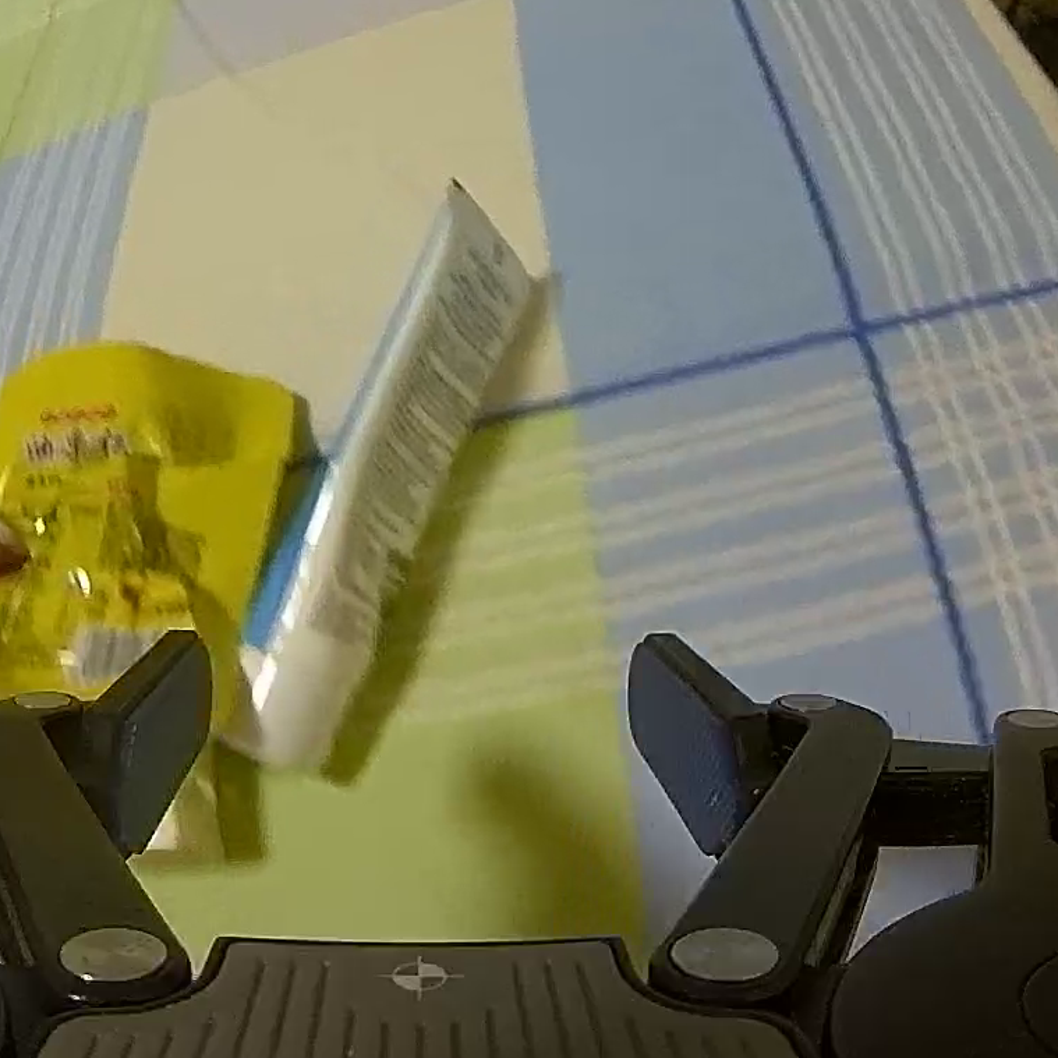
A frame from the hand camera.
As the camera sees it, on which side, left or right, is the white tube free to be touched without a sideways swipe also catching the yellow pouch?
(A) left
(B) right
B
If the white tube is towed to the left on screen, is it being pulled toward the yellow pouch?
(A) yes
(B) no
A
